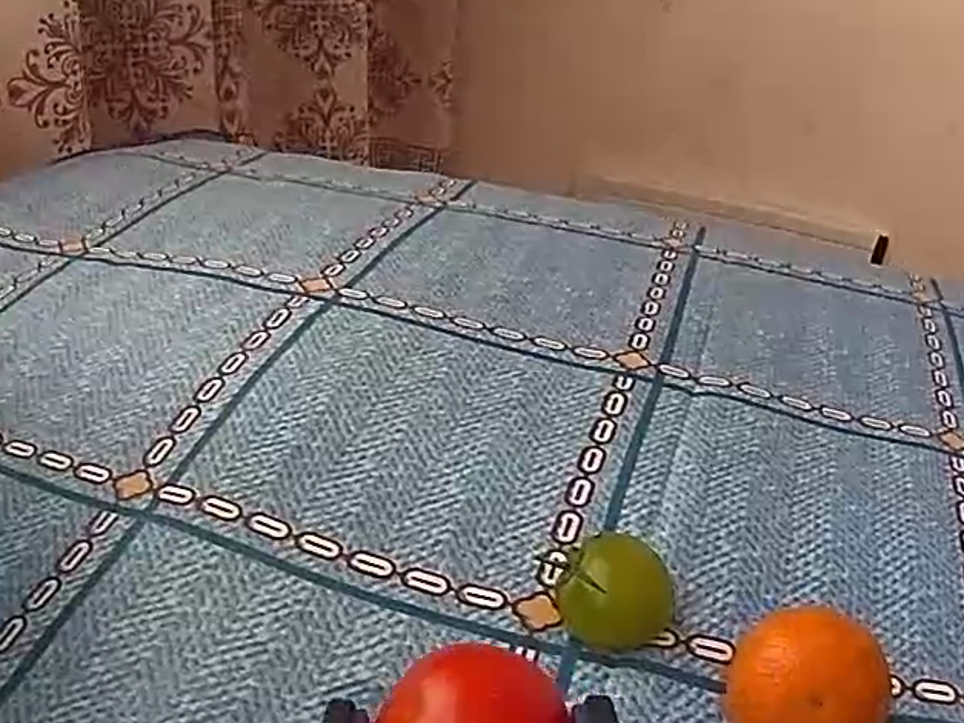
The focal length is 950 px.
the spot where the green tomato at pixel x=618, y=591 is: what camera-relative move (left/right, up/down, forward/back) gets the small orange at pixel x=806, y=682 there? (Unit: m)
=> left: 0.04 m; up: 0.02 m; forward: 0.03 m
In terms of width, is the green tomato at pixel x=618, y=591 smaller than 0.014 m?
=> no
